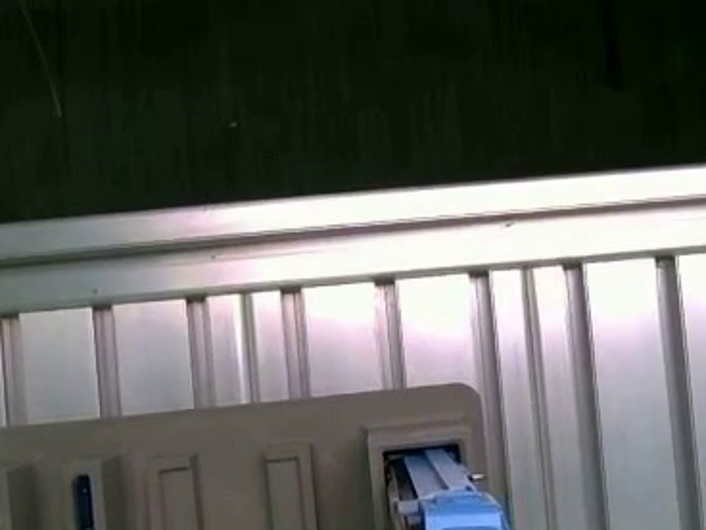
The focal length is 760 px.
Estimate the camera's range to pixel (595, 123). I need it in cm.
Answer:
114.8 cm
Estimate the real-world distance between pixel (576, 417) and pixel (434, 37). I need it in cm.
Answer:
95.3 cm
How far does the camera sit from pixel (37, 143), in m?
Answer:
1.178 m
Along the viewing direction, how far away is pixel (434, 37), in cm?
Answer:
117.2 cm
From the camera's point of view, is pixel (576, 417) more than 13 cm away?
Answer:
yes
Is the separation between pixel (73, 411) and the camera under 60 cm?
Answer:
yes
